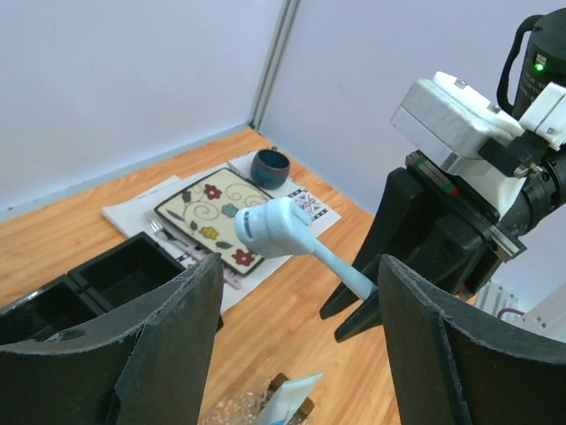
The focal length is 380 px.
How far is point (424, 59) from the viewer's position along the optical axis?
2.569 feet

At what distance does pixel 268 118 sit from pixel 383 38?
0.38m

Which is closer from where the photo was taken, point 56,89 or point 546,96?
point 546,96

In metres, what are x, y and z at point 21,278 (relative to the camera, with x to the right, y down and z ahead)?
(-0.371, 0.094, 0.558)

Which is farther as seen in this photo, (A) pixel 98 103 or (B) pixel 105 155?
(B) pixel 105 155

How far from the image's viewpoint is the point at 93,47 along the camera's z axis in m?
0.59

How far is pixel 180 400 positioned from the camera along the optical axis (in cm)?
9.8

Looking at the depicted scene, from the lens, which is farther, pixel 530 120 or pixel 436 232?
pixel 436 232

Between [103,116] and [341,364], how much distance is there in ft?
1.91

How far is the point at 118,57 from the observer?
63.2cm

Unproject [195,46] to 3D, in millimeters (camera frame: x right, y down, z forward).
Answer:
(-168, -321, 751)

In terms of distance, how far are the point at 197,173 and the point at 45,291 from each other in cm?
42.4

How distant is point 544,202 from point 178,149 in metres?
0.78

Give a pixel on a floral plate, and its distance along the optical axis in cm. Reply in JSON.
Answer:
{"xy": [210, 212], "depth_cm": 74.8}

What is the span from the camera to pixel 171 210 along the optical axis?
71.2cm

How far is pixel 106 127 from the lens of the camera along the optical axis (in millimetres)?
700

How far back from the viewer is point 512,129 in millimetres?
147

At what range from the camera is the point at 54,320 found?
52.1 cm
